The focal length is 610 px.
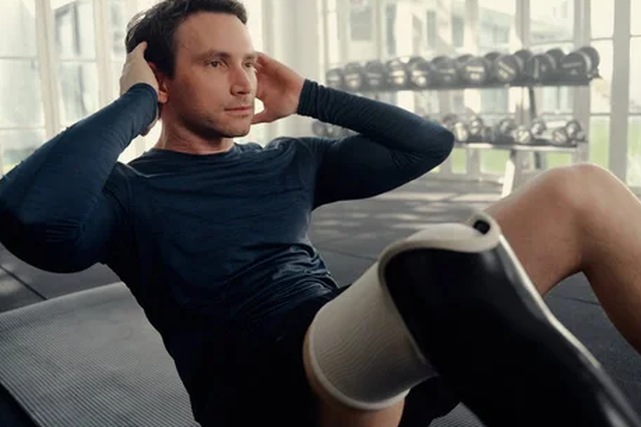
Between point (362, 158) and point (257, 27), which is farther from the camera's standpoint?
point (257, 27)

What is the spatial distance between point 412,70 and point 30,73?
2549 mm

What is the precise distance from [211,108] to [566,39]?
3859 mm

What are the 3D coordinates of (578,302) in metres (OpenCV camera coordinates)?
(0.78, 0.27, 1.80)

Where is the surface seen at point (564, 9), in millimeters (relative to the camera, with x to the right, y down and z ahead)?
(1699, -1423, 4110)

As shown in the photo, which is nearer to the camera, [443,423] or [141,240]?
[141,240]

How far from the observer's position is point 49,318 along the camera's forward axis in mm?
1796

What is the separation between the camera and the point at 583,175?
27.8 inches

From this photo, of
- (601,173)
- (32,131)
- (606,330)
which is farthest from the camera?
(32,131)

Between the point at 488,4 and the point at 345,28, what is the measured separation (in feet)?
4.51

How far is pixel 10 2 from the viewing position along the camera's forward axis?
156 inches

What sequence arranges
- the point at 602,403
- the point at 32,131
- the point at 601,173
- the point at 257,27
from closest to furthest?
the point at 602,403 < the point at 601,173 < the point at 32,131 < the point at 257,27

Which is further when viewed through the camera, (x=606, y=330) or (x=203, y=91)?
(x=606, y=330)

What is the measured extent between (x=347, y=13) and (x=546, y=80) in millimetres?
2383

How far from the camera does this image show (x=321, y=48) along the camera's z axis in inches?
220

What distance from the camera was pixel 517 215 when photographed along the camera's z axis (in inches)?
28.3

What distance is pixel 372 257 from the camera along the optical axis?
8.11ft

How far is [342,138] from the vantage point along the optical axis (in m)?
1.09

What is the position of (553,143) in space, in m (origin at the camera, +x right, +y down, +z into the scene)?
(1.34, -0.41, 3.42)

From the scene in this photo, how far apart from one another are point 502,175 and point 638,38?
4.42 ft

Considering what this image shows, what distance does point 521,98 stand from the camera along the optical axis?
13.0ft

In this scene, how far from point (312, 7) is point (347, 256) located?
365 centimetres

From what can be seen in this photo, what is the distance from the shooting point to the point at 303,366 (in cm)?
63
